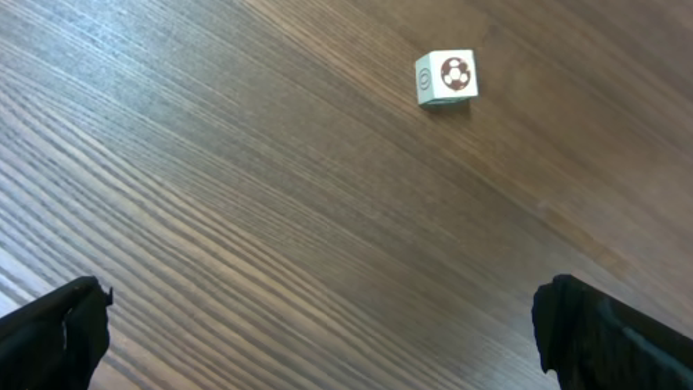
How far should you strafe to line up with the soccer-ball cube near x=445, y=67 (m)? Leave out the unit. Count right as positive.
+0.075
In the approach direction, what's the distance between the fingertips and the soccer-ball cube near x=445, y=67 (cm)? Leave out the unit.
20.6
